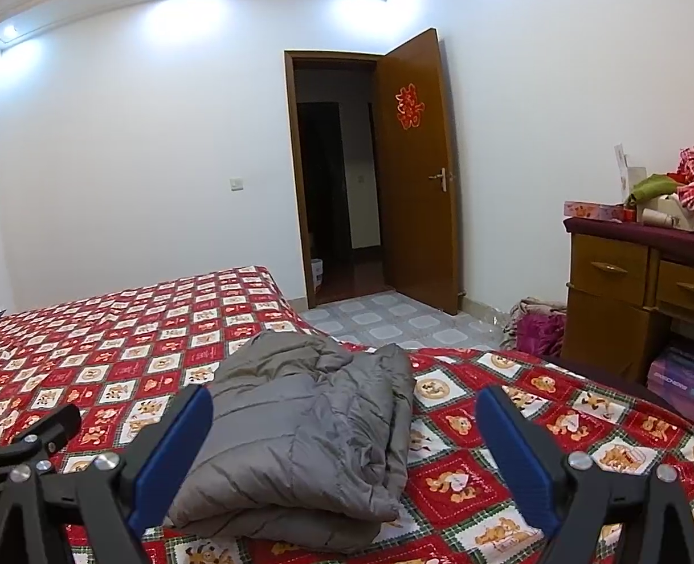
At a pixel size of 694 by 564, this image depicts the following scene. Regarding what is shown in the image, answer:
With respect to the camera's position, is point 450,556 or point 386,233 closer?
point 450,556

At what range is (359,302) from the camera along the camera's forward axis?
112.95 inches

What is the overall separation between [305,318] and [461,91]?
1932 mm

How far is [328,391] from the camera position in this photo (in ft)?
1.257

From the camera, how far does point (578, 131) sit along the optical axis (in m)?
1.222

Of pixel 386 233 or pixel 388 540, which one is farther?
pixel 386 233

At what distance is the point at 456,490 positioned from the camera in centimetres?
31.5

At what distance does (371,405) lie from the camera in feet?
1.192

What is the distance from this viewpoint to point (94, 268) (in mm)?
1946

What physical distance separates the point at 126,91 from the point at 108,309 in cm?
169.0

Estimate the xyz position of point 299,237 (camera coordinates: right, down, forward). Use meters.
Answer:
(-0.352, -0.328, 2.579)

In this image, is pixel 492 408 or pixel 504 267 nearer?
pixel 492 408

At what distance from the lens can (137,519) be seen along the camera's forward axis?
61mm

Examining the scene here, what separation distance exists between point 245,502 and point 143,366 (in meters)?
0.580

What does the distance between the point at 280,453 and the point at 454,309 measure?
224.7 centimetres

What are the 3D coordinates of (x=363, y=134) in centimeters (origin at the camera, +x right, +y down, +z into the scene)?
(20.2, -179.9, 402.7)

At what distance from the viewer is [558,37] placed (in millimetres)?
1125

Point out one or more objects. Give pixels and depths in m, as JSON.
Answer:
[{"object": "bed", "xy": [494, 548], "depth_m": 0.228}]
